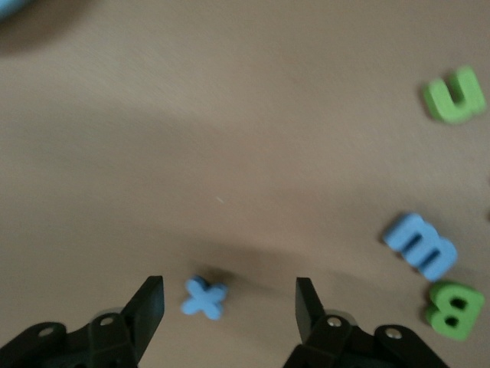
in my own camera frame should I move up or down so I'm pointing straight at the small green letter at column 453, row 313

down

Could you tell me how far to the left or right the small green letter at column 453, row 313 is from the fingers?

12.9 centimeters right

